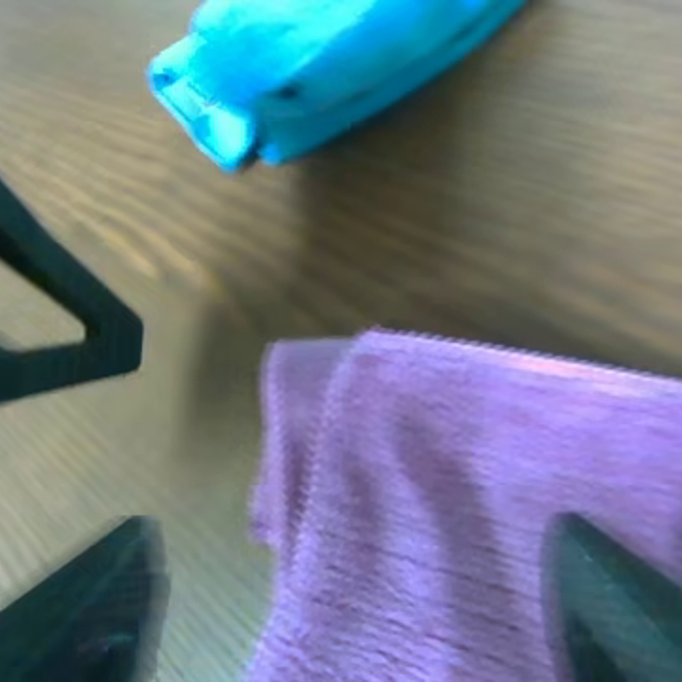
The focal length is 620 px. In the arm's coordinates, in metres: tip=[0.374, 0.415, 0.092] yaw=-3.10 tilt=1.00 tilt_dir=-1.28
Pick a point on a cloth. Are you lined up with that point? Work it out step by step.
Cloth: at (412, 518)
Where the gripper would land if lowered straight down: (430, 603)
Offset right in the picture ≈ -0.003 m
Offset up in the picture ≈ 0.018 m
Picture right, in the arm's axes = (cos(yaw), sin(yaw)) = (cos(-3.10), sin(-3.10)) = (-0.999, -0.042)
Picture up, in the arm's axes = (-sin(yaw), cos(yaw)) = (0.042, -0.999)
Move = offset right · picture right + offset up · picture up = -0.003 · (-0.999, -0.042) + 0.018 · (0.042, -0.999) = (0.004, -0.018) m
Goal = tip + move = (0.374, 0.415) + (0.004, -0.018) = (0.378, 0.397) m
Length of the move = √(0.004² + (-0.018)²) = 0.018 m
Lined up (within 0.02 m)? 0.018 < 0.02, so yes
